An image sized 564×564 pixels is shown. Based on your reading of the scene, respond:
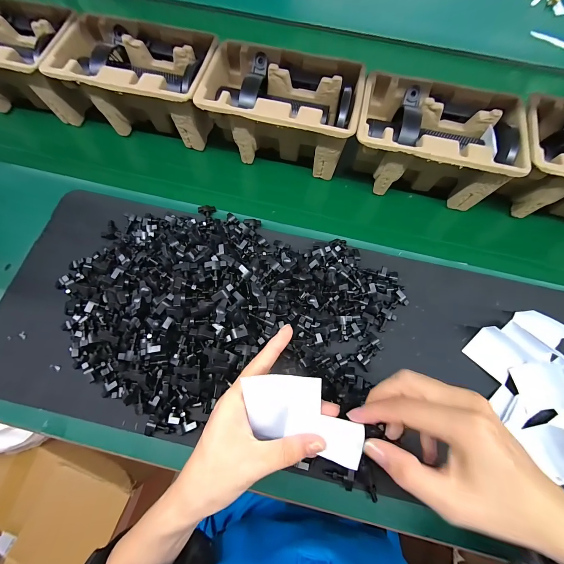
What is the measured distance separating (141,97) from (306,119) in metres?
0.248

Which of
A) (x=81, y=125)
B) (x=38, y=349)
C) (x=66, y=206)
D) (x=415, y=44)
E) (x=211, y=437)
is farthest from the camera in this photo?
(x=415, y=44)

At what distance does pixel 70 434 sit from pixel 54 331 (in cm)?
13.0

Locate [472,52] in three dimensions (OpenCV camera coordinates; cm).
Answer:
(54.9, -66.3, 78.1)

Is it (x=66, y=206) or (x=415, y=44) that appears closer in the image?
(x=66, y=206)

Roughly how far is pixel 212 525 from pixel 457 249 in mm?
594

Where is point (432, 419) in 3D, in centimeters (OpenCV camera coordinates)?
(9.8, 8.9, 17.5)

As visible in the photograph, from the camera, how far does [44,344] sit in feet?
1.158

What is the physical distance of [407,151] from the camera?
35.1 cm

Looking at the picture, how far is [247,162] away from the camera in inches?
18.18

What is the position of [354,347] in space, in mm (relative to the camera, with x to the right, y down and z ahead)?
(96, 87, 360)

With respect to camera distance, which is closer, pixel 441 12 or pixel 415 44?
pixel 441 12

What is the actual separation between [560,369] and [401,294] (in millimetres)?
198

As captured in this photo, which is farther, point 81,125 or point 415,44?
point 415,44

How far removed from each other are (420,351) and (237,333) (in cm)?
24.6

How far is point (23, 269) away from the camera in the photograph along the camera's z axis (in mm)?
385

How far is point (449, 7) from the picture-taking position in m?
0.743

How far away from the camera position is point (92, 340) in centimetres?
32.3

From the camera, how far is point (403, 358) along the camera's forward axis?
35.9cm

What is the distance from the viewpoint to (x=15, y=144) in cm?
51.2

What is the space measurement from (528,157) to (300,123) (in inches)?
11.70

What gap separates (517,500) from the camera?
0.156 metres

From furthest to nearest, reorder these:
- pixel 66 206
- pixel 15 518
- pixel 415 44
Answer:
pixel 415 44, pixel 15 518, pixel 66 206
